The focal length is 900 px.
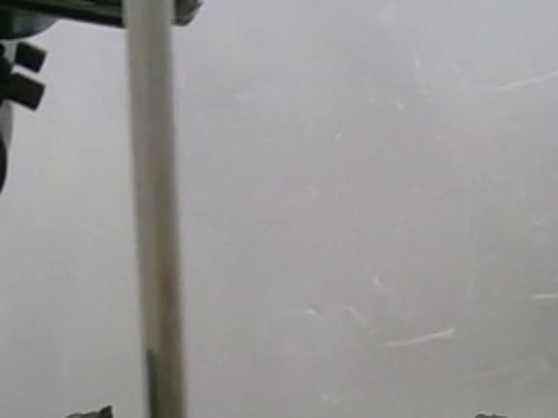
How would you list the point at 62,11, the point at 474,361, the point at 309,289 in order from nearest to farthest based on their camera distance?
the point at 62,11 → the point at 309,289 → the point at 474,361

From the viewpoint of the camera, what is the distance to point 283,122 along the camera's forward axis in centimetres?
66.1

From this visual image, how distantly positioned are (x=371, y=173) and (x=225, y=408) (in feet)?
0.776

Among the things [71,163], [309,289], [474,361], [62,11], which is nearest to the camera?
[62,11]

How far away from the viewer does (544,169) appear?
70.4 cm

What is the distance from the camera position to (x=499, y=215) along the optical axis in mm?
714

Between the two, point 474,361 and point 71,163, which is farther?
point 474,361

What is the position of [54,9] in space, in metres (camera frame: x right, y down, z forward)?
(-0.054, -0.048, 0.228)

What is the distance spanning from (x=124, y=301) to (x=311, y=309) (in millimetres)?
149

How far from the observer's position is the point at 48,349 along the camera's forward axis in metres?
0.707

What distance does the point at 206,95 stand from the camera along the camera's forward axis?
647 millimetres

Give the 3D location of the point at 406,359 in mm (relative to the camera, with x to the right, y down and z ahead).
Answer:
(110, 129, 755)

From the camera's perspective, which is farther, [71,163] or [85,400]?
[85,400]

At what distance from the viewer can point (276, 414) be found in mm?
760

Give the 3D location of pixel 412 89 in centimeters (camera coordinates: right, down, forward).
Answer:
(9.9, -8.6, 66.5)

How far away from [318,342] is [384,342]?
0.057m

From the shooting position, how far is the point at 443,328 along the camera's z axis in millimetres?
749

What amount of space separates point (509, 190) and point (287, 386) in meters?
0.245

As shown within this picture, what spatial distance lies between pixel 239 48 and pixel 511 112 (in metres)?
0.210

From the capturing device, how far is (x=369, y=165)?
26.90 inches

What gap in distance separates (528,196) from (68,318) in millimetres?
374

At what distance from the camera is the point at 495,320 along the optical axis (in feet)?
2.468
